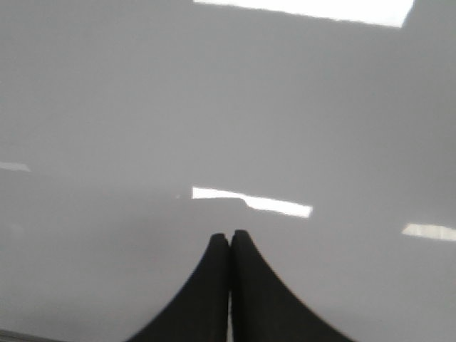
Q1. The board at (142, 107): how far in front of the fingers, along the direction the hand points? (in m) Tell me briefly.
A1. 0.10 metres more.

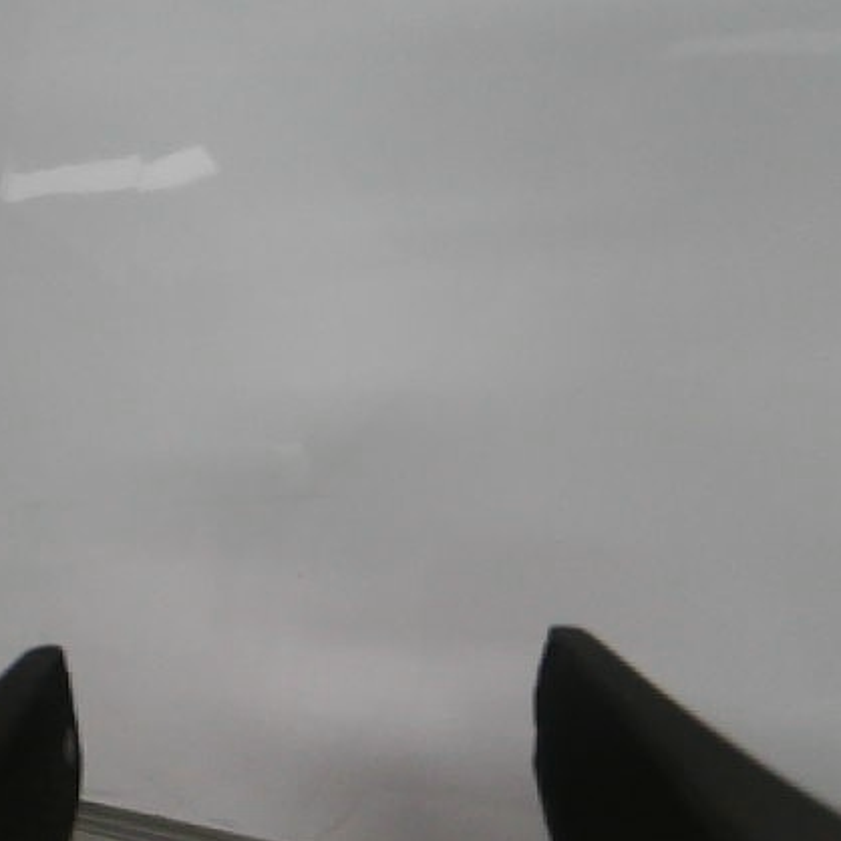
Q2. The bare whiteboard at (320, 282): how far in front of the fingers, along the direction the hand points? (in m) Tell me briefly.
A2. 0.10 metres more.

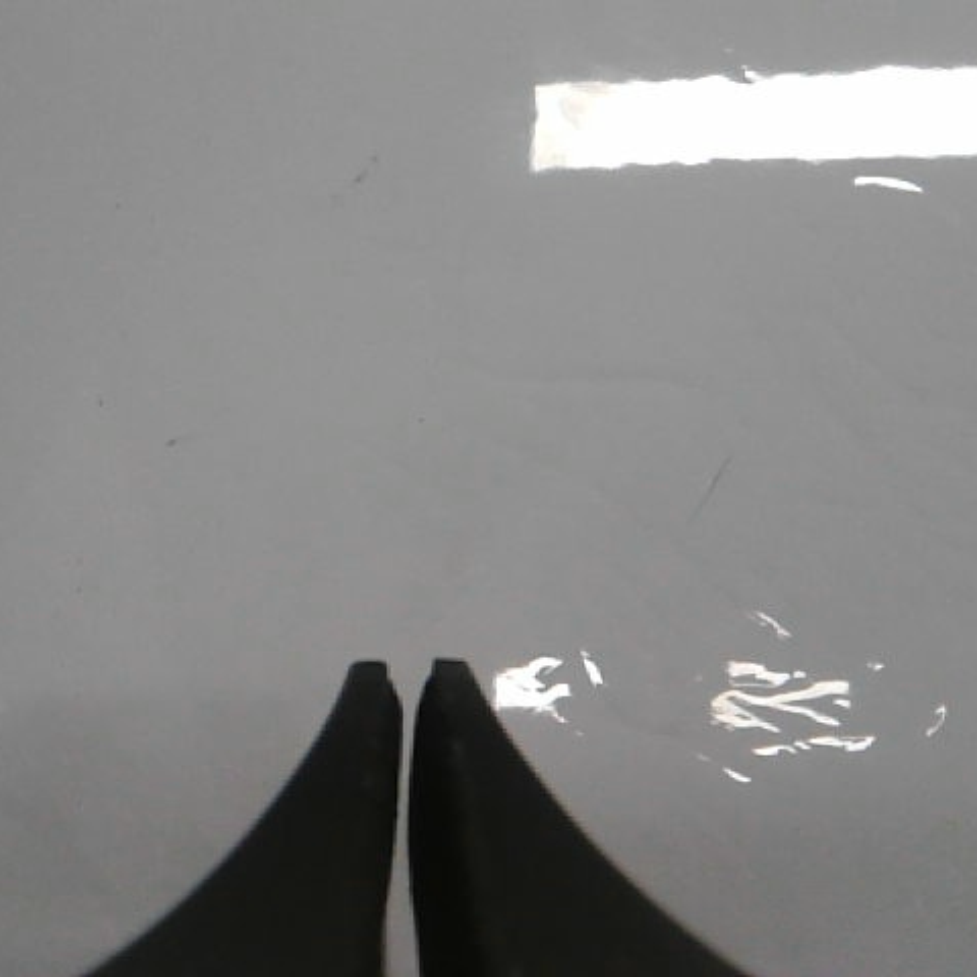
Q3. The board at (267, 367): how far in front of the fingers, along the direction the hand points? (in m) Tell me briefly.
A3. 0.10 metres more.

